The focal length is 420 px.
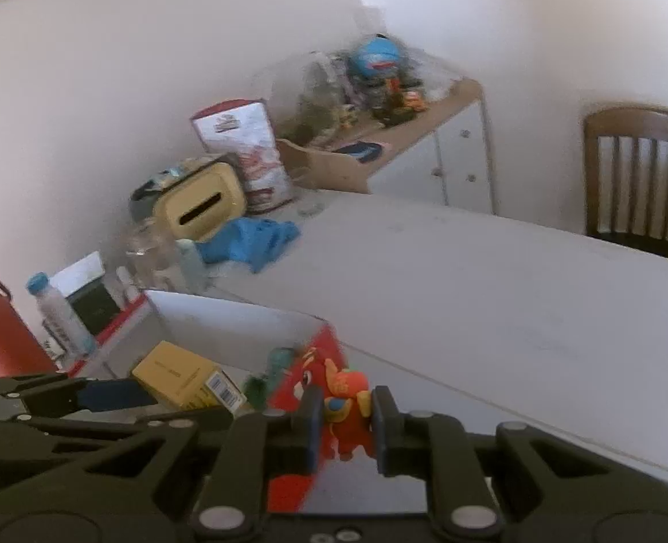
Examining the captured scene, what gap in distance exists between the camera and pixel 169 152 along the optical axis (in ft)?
2.798

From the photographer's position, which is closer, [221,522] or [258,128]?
[221,522]

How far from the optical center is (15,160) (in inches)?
24.02

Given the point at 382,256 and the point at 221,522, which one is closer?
the point at 221,522

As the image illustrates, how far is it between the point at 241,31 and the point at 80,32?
395mm

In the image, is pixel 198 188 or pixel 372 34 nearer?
pixel 198 188

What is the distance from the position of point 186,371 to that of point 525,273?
0.424 metres

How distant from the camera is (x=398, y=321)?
19.37 inches

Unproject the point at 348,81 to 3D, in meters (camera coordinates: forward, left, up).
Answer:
(1.126, -0.038, 0.537)

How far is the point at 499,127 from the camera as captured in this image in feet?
3.765

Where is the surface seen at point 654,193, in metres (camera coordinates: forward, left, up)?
(0.863, -0.822, 0.216)

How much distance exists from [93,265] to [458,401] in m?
0.623

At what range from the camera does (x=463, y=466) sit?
0.227ft

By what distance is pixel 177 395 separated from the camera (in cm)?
20.0

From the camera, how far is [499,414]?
0.353 meters

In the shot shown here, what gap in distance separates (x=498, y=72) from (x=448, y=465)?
1.224m

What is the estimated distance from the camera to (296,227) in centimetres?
73.6

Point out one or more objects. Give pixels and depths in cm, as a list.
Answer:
- horse keychain (347,409): 12.7 cm
